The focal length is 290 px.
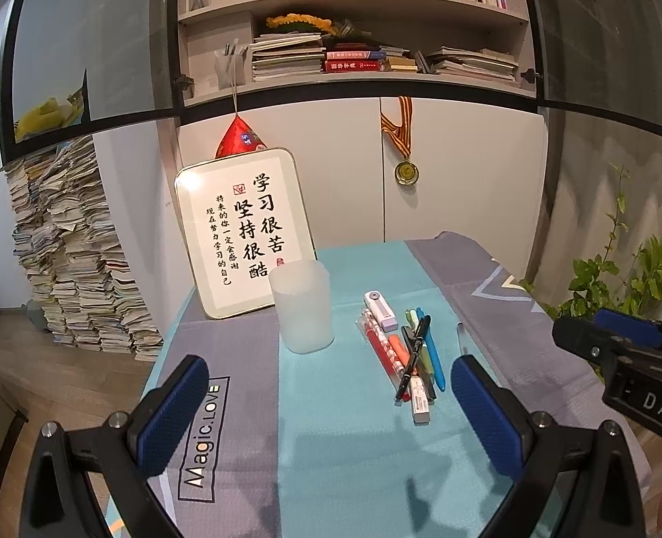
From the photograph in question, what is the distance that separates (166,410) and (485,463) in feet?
0.884

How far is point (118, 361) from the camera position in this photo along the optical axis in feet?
3.281

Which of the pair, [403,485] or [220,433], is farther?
[220,433]

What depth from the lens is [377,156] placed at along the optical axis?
2.249ft

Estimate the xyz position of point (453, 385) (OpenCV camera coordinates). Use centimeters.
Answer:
(5.1, 4.8, 10.5)

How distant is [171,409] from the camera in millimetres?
75

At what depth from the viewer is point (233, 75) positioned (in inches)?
23.14

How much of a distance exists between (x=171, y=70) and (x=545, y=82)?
3.428 ft

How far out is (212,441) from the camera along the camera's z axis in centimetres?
24.4

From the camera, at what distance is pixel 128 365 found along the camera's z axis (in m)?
0.990

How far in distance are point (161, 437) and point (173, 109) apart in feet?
2.494

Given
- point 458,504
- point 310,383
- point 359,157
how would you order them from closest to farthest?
1. point 458,504
2. point 310,383
3. point 359,157

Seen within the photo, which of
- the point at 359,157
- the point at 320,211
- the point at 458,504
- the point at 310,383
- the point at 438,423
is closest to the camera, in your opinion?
the point at 458,504

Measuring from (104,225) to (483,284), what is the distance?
1.071 meters

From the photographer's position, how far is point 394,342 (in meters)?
0.345

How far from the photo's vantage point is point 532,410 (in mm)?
232

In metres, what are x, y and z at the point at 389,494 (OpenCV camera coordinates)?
(0.050, 0.193, 0.189)

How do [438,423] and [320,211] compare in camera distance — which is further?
[320,211]

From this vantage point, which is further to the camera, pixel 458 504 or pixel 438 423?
pixel 438 423

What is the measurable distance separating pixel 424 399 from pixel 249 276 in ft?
0.986

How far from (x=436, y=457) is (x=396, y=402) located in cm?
7.7

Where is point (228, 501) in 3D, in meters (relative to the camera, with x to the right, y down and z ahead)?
(-0.093, 0.208, 0.186)

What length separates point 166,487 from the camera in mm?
187
